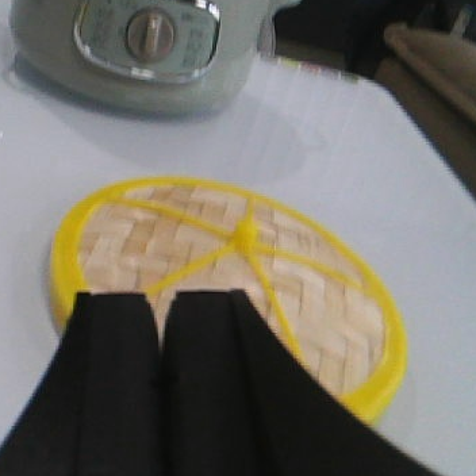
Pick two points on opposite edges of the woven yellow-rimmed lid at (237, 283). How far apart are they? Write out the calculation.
Real span ~ 21.7 cm
Opposite edges: (59, 228), (404, 336)
Span in pixels = sqrt((404 - 59)**2 + (336 - 228)**2) = 362 px
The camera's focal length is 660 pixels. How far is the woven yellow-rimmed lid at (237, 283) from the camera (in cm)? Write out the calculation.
Distance from the camera = focal length * real span / span in pixels = 660 * 21.7 / 362 = 39.6 cm
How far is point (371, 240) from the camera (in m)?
0.534
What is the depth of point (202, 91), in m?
0.602
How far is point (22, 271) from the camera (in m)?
0.396
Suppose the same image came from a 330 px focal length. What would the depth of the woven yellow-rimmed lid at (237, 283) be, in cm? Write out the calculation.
Distance from the camera = focal length * real span / span in pixels = 330 * 21.7 / 362 = 19.8 cm
